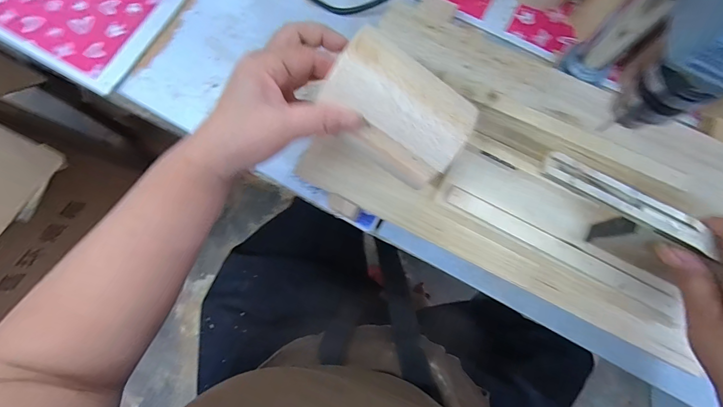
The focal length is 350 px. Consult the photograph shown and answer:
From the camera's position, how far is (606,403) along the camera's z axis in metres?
0.907

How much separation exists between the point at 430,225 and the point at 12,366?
289 millimetres

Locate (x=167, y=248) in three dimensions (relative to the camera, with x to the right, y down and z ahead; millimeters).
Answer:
(-129, 30, 239)

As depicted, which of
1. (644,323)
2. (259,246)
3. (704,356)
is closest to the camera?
(704,356)

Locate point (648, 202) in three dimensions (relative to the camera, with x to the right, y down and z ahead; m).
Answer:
(0.190, -0.001, 0.222)

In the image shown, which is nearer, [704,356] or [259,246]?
[704,356]

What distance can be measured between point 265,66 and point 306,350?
0.775 ft

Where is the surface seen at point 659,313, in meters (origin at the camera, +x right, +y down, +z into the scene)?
(0.244, 0.090, 0.276)

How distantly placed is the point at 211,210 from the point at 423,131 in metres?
0.157

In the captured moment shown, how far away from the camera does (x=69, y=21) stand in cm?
39.6

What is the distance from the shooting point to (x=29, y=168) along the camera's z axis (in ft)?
1.911

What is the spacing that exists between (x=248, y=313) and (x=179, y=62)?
0.293 metres

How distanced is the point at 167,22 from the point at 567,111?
43.7cm

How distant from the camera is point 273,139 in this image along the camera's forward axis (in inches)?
8.81

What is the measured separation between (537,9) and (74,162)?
29.20 inches

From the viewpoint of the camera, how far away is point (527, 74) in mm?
334

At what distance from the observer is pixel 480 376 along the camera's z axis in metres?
0.401

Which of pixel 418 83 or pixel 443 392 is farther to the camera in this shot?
pixel 443 392

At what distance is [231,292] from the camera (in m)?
0.450

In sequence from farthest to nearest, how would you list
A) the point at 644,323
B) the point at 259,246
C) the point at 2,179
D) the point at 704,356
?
1. the point at 2,179
2. the point at 259,246
3. the point at 644,323
4. the point at 704,356

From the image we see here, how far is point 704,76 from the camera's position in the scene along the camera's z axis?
13.7cm

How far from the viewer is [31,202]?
0.588m
